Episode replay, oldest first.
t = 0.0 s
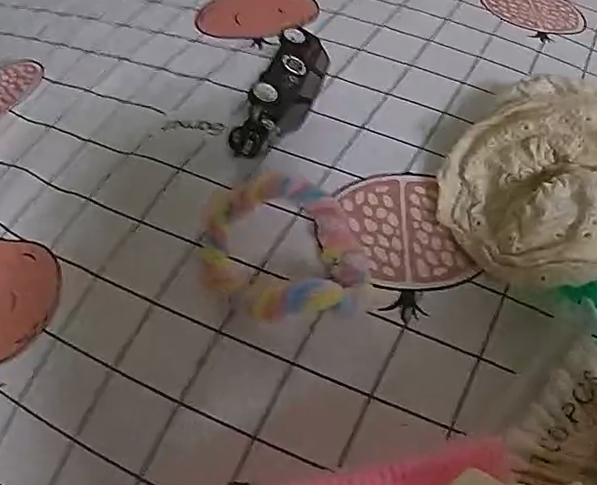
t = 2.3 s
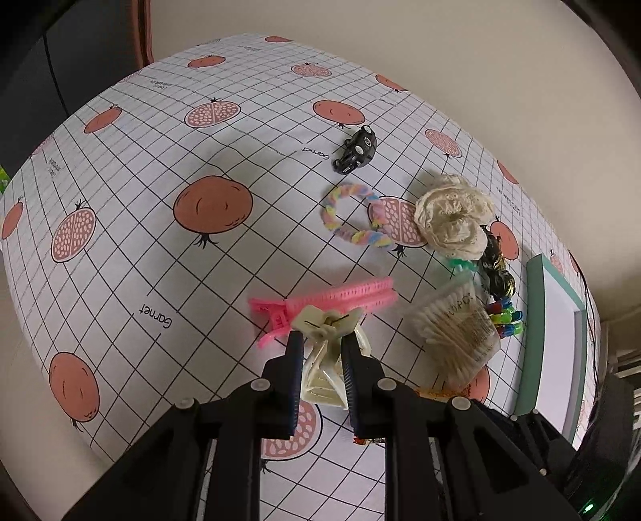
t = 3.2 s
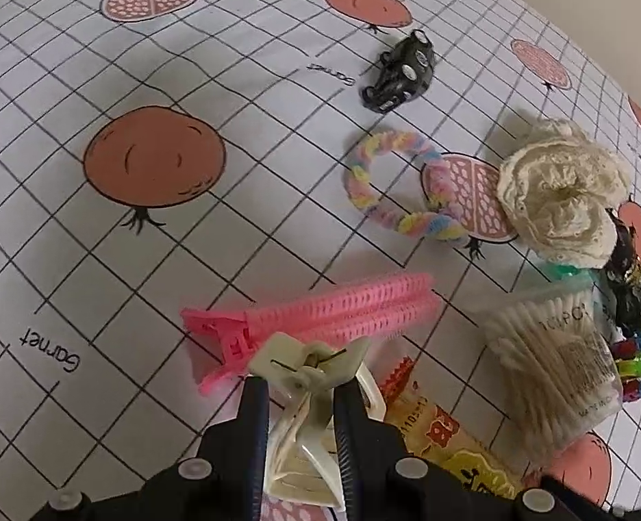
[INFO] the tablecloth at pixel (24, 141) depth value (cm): 17.7
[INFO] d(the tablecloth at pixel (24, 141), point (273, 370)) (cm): 18.2
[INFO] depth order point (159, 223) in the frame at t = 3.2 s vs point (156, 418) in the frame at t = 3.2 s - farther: point (159, 223) in the frame at t = 3.2 s
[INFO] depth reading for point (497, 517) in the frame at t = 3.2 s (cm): 6.3
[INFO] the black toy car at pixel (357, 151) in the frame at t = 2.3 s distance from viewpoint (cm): 20.7
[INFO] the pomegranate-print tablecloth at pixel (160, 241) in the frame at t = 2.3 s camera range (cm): 17.2
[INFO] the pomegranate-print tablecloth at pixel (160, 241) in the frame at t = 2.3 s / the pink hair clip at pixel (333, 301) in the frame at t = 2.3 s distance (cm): 14.8
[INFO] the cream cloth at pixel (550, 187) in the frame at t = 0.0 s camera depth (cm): 18.1
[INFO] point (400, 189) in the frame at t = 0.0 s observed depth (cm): 23.4
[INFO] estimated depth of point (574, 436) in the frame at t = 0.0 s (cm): 13.9
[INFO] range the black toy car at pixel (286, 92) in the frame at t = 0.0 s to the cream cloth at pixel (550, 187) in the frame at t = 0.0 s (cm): 11.3
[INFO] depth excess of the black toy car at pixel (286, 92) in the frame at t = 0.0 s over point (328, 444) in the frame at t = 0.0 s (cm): 5.7
